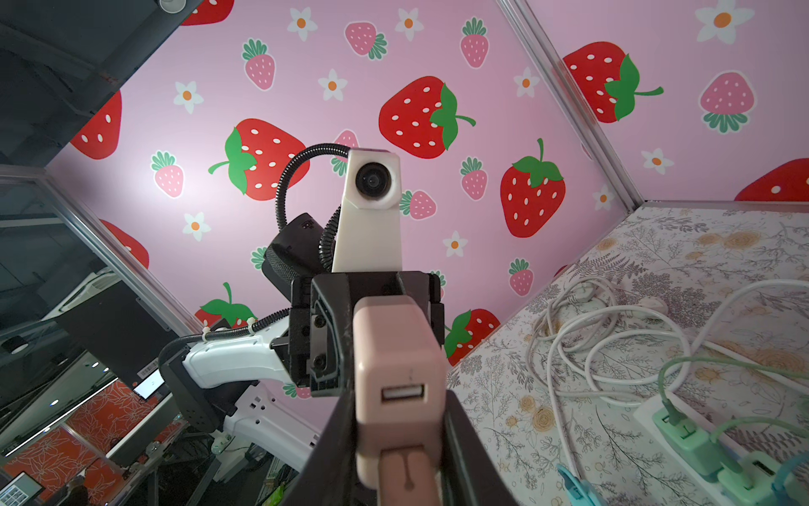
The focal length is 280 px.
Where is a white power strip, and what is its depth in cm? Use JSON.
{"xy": [644, 412], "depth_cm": 33.6}
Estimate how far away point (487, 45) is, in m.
0.650
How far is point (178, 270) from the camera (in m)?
0.684
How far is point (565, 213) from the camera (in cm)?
72.4
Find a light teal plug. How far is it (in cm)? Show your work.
Position in the image: (700, 452)
Endpoints: (678, 454), (703, 429)
Apparent size = √((703 − 678)² + (454 − 429)²) = 35 px
Actual size ≈ 3.1 cm
Depth = focal length × actual size / apparent size = 280 × 3.1 / 35 = 24.8 cm
